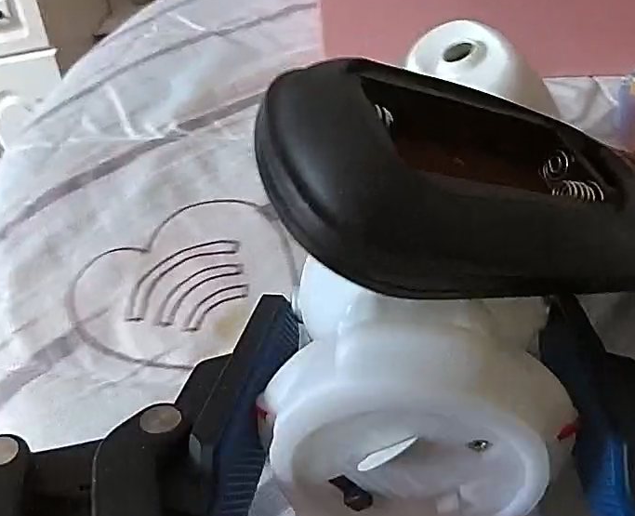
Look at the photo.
Input: How much more depth does the spot at (x=12, y=77) have than the spot at (x=468, y=49)? Round it. Say it as you would aloud.
Output: eighty-one centimetres
Input: How much distance separates the camera from the spot at (x=196, y=271)? Round it. Say it as you would aloud.
Output: fifteen centimetres
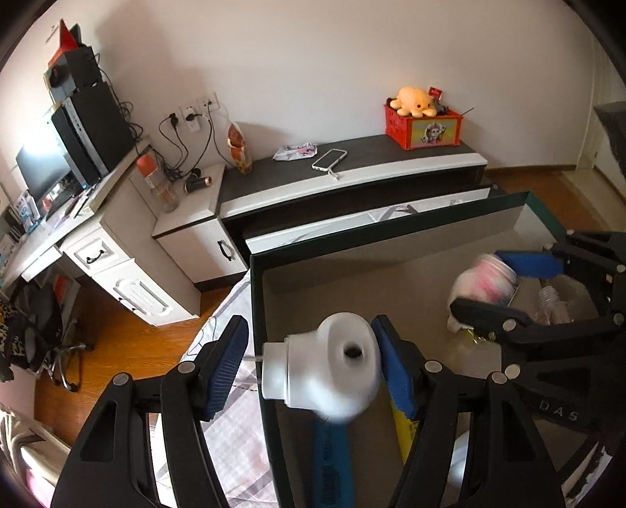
Input: How much more depth does the spot at (x=281, y=138) have than the spot at (x=241, y=391)? Round it. Say it as you would aloud.
Output: eighty-four centimetres
Input: How much distance separates the camera from the spot at (x=240, y=375)? Round it. Say it as you would aloud.
Output: sixteen centimetres
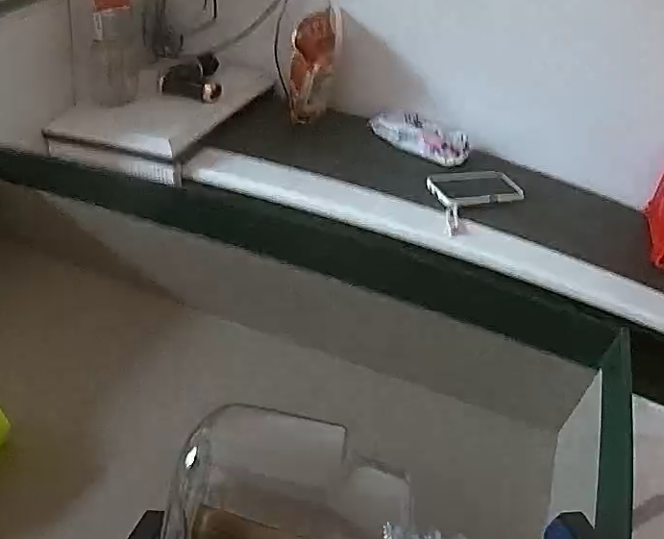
Input: How much more depth does the spot at (x=555, y=129) have than the spot at (x=111, y=521)? Round it. Say it as you would aloud.
Output: ninety centimetres
Input: How much distance separates the camera from the spot at (x=533, y=249)? Round it. Say it as you would aloud.
Output: eighty-seven centimetres
